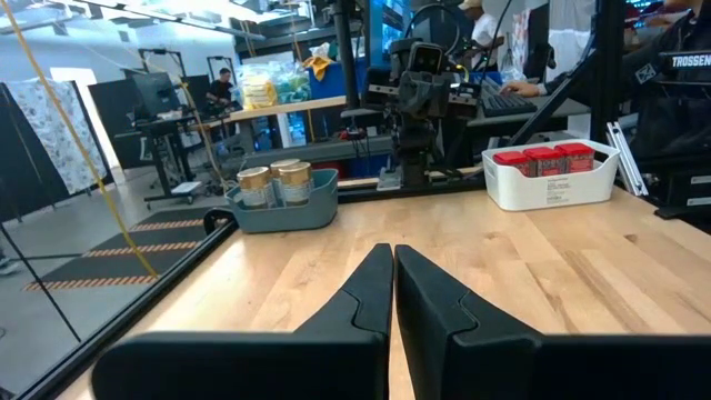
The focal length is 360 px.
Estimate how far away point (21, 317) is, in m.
2.239
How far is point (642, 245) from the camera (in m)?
0.450
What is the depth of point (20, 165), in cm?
459.6
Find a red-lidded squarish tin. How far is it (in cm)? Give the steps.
Pixel: (579, 153)
Endpoints: (575, 143), (575, 171)
Size in the image = 171 - 143 = 28 px
Real size ≈ 4.9 cm
Depth = focal length · real size / size in the image = 360 · 4.9 / 28 = 63.0 cm
